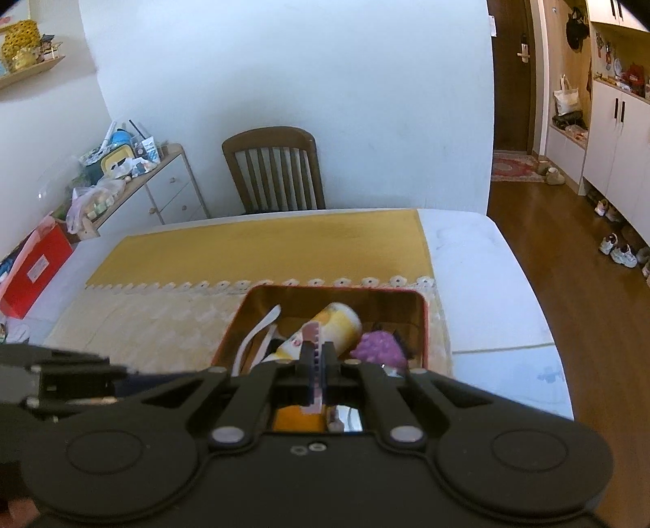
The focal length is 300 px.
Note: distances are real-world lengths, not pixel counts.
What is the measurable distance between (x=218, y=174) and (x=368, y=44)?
32.67 inches

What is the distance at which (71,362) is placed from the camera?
131mm

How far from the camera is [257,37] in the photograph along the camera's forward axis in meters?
0.820

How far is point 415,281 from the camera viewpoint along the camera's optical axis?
36.9 cm

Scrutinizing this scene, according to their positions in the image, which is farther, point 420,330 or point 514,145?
point 514,145

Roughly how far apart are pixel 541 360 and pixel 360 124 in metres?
1.020

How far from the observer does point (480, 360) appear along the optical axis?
0.273 meters

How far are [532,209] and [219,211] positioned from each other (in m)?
1.969

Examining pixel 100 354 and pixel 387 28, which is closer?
pixel 100 354

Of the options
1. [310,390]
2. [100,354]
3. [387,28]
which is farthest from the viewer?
[387,28]

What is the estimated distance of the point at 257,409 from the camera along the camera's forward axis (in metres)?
0.068

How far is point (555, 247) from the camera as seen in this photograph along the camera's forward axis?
1.362m

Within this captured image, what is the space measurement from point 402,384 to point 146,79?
1435 millimetres

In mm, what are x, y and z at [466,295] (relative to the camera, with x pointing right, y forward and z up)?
(181, 338, -22)

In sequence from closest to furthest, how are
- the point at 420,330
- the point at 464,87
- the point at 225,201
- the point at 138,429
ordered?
the point at 138,429
the point at 420,330
the point at 464,87
the point at 225,201

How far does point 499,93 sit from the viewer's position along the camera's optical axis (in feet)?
6.268

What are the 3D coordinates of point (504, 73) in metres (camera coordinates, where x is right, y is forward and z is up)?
(1.602, 1.774, 1.754)

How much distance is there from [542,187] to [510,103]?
0.843 m

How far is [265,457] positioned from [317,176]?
1.016 metres

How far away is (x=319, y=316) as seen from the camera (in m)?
0.288

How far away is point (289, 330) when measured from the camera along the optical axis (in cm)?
34.2

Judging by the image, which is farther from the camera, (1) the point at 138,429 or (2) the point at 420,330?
(2) the point at 420,330

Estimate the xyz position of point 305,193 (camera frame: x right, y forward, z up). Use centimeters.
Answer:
(-4.7, 110.0, 31.6)
